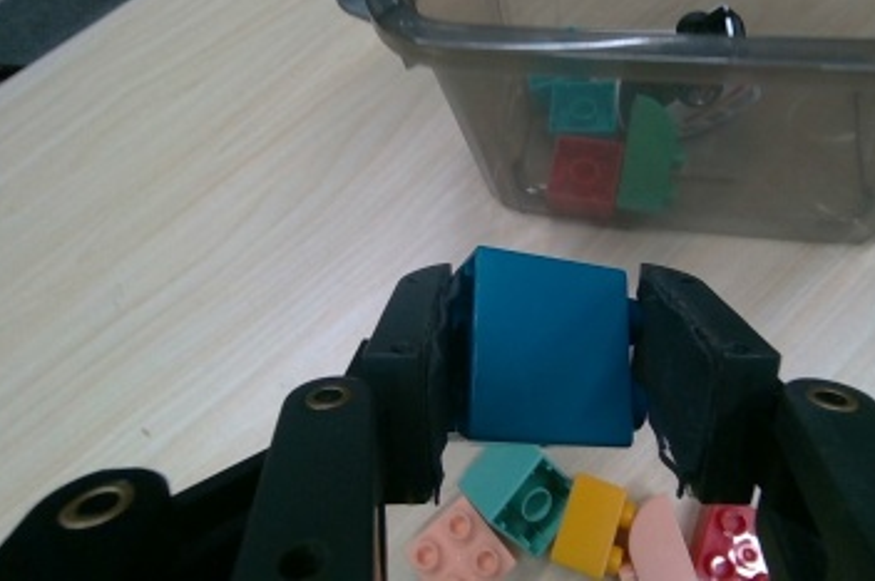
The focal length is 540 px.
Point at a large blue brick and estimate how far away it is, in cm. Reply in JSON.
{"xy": [545, 348], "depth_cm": 9.6}
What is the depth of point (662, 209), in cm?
23.9
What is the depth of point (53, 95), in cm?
36.3
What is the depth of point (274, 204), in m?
0.30
